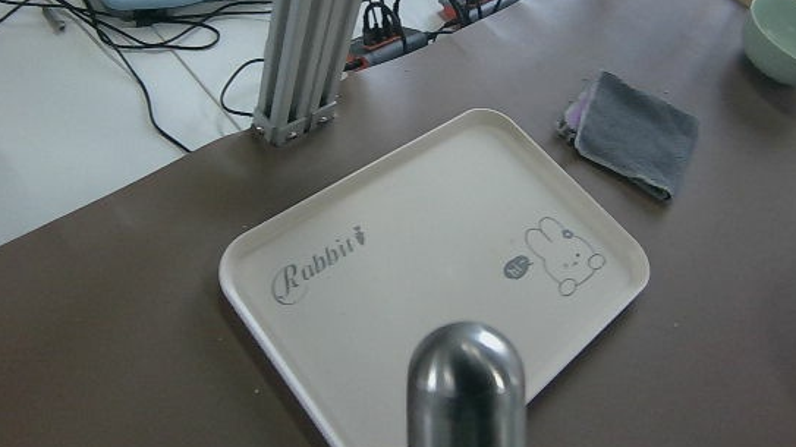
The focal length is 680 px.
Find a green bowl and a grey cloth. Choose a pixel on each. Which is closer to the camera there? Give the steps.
Green bowl: at (783, 24), depth ≈ 85.4 cm
Grey cloth: at (623, 128), depth ≈ 68.6 cm
Compare the depths: 68.6 < 85.4
Answer: grey cloth
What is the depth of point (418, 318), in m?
0.503
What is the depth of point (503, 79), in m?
0.700
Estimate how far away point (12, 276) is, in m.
0.450
